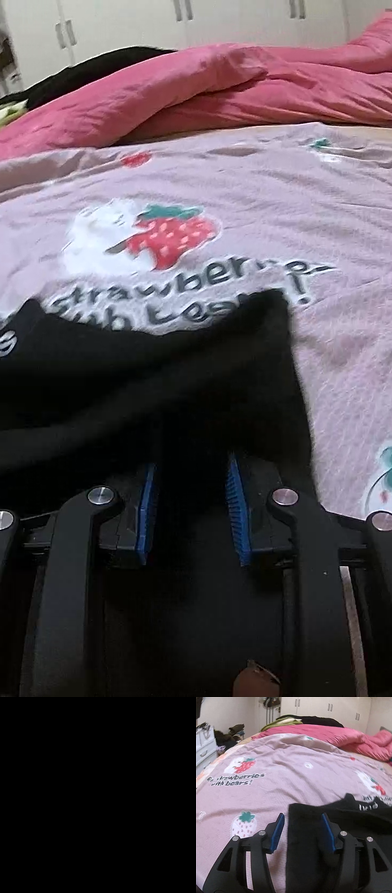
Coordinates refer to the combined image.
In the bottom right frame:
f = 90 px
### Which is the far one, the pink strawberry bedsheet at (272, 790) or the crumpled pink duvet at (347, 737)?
crumpled pink duvet

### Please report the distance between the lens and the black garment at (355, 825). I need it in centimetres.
15.6

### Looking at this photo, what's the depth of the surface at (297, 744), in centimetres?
42.2

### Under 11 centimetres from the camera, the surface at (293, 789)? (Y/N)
N

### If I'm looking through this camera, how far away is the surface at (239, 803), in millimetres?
199

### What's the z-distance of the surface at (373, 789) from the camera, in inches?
10.7

